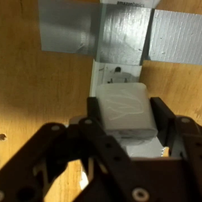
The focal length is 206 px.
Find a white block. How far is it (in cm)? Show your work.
Position in the image: (124, 105)
Opposite edges: (119, 82), (134, 145)
Size in the image = √((134 - 119)² + (145 - 82)²) = 65 px
Physical size ≈ 5.2 cm
Distance from the camera = focal length · physical size / size in the image = 206 · 5.2 / 65 = 16.5 cm
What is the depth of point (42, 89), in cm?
22.3
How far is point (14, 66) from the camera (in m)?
0.21
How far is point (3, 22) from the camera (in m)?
0.19
